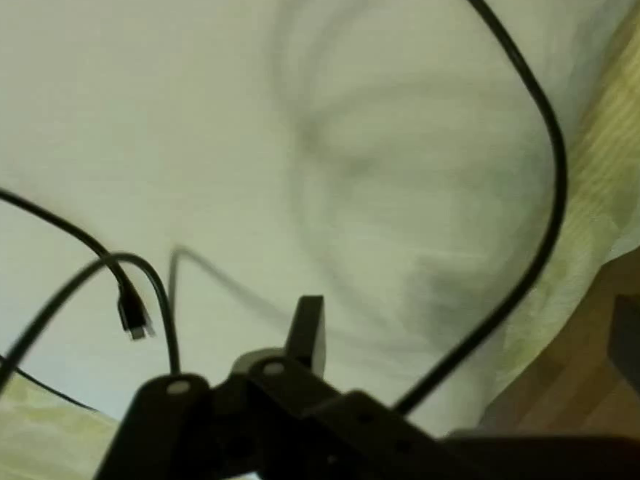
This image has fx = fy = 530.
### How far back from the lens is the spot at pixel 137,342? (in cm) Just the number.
35.3

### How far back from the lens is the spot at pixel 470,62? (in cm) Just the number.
22.7

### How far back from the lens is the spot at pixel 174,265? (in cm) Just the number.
31.6

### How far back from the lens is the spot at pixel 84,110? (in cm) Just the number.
30.6

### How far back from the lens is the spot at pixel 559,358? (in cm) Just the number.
121.1

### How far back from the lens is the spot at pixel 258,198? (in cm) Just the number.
27.9

